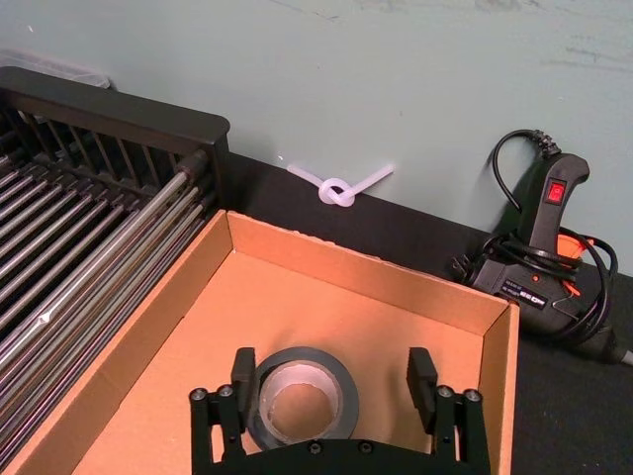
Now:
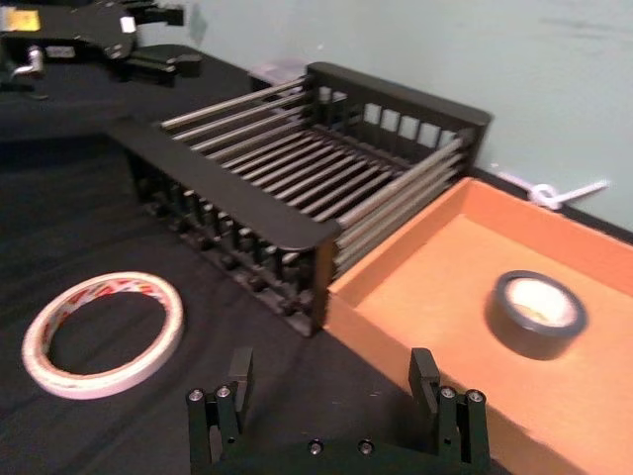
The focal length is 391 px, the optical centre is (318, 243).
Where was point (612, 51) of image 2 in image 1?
[350, 15]
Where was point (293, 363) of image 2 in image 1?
out of view
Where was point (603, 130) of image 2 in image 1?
[372, 109]
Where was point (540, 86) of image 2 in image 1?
[292, 63]
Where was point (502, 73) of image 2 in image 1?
[247, 49]
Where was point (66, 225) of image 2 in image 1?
out of view
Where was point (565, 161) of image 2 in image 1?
[347, 148]
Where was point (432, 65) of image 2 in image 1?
[168, 45]
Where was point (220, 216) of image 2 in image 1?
out of view
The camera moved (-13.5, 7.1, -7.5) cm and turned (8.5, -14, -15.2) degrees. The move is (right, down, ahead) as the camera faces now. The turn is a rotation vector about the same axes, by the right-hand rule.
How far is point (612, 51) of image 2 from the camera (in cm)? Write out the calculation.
Same point in image 1: (350, 15)
Lens distortion: small
With the camera's turn undone = (350, 15) rotated by (-8.5, 14, 15.2) degrees = (496, 103)
Shift in x = 496 - 612 = -116 px
Pixels from centre = 496 - 318 = 178 px
Depth = (focal length * move right - pixels from centre * move ahead) / shift = (391 * (-13.5) - 178 * (-7.5)) / (-116) = (-5278.5 - (-1335)) / (-116) = -3943.5 / (-116) = 34.0 cm
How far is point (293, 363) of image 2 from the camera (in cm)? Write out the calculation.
Same point in image 1: out of view, so can't triangulate
Estimated depth ≈ 24.6 cm
